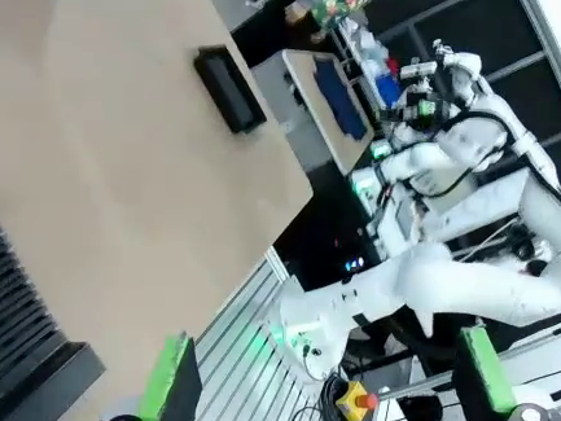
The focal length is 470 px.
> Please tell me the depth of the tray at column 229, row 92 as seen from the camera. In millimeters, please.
about 920 millimeters
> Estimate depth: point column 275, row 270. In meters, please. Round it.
about 1.11 meters
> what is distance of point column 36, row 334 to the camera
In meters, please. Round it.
about 0.34 meters
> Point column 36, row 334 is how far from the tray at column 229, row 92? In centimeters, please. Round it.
about 68 centimeters
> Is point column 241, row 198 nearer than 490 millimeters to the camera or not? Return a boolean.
false
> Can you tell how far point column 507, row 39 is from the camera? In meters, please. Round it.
about 4.16 meters
